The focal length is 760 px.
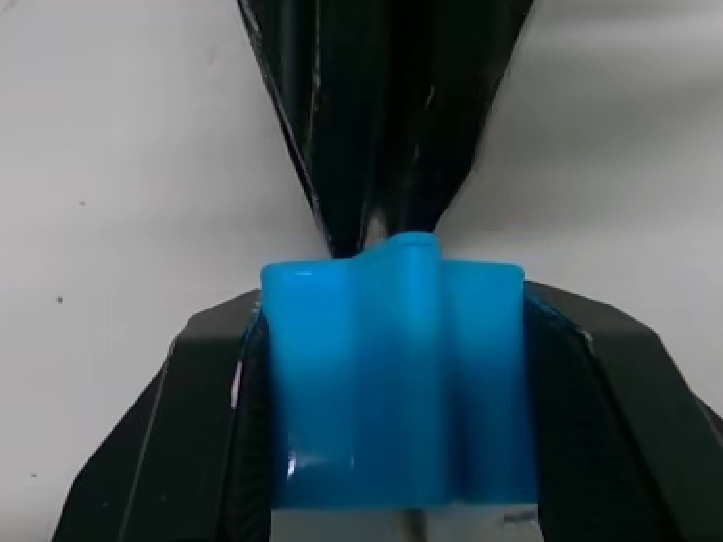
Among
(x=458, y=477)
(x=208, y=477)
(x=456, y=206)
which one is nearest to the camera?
(x=208, y=477)

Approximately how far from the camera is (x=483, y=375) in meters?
0.086

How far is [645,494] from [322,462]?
0.110 ft

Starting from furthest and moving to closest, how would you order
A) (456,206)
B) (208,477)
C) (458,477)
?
1. (456,206)
2. (458,477)
3. (208,477)

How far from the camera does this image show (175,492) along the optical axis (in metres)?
0.061

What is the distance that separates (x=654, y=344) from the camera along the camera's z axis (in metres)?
0.076

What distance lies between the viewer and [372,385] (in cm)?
8.3

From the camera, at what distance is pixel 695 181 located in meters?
0.119

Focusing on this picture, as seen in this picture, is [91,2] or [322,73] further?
[91,2]

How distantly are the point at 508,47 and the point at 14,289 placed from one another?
2.94 inches

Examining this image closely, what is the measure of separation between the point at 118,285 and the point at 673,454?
0.076 metres

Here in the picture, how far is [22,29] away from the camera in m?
0.120

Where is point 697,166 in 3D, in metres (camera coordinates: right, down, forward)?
(0.053, -0.017, 0.120)

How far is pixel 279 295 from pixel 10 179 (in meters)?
0.052

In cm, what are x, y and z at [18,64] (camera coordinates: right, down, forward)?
(-5.5, -3.3, 11.8)

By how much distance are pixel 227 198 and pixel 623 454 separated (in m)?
0.068

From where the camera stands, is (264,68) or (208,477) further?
(264,68)

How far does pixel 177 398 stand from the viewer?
2.71 inches

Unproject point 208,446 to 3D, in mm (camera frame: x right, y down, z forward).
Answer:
(-13, 15, 64)

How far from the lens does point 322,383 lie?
0.084 meters

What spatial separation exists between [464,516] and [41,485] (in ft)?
0.184

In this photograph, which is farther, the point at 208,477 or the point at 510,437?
the point at 510,437

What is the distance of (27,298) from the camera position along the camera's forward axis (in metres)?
0.105
